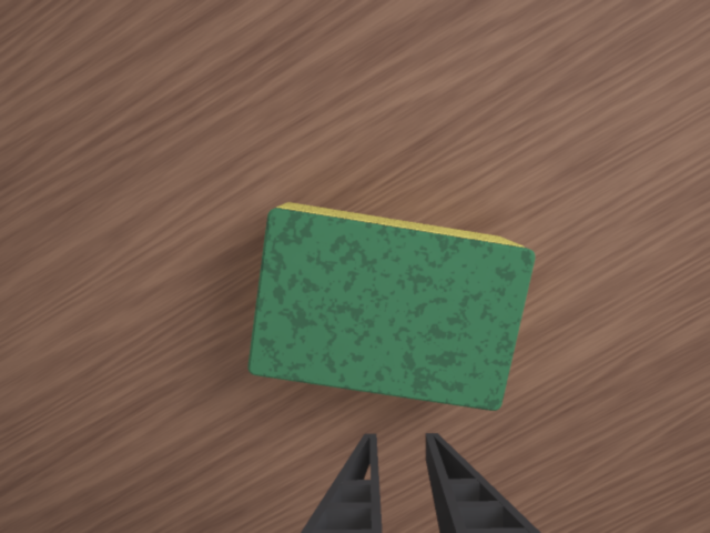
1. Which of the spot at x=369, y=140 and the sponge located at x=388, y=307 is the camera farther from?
the spot at x=369, y=140
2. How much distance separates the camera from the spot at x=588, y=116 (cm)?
19.2 cm
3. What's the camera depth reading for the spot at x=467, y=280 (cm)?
16.6 cm
